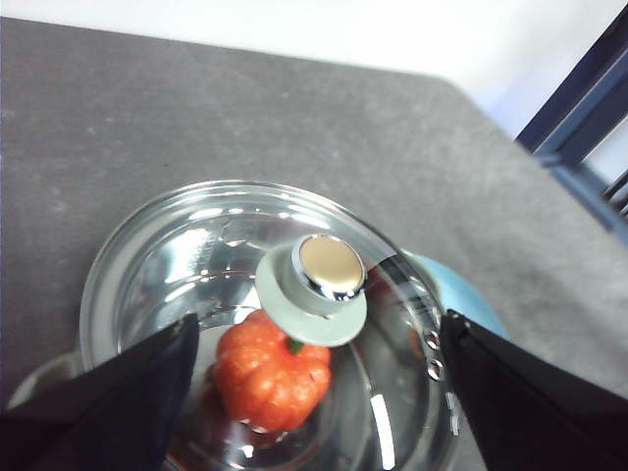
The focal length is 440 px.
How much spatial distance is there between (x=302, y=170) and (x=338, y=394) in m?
0.34

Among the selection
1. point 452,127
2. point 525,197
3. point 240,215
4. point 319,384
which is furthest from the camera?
point 452,127

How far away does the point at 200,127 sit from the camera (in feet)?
1.94

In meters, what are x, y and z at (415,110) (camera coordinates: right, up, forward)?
(0.193, 0.258, 0.915)

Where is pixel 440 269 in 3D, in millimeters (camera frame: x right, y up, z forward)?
(152, -43, 572)

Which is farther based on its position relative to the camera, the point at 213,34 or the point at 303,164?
the point at 213,34

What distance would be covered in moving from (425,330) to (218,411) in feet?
0.54

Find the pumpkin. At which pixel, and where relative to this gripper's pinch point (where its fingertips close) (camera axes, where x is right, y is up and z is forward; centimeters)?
(270,378), offset (-3.3, -6.4, 15.2)

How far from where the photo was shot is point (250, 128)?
635 millimetres

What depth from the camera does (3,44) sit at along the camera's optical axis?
0.54 metres

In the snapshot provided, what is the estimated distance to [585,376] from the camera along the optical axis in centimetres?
56.9

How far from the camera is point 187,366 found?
11.8 centimetres

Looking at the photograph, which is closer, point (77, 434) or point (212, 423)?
point (77, 434)

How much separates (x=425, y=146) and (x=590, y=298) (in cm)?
36.9

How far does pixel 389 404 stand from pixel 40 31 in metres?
0.63

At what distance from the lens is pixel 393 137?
796 mm

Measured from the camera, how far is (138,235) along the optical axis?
27.8 cm

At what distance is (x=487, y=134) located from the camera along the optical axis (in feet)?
3.23
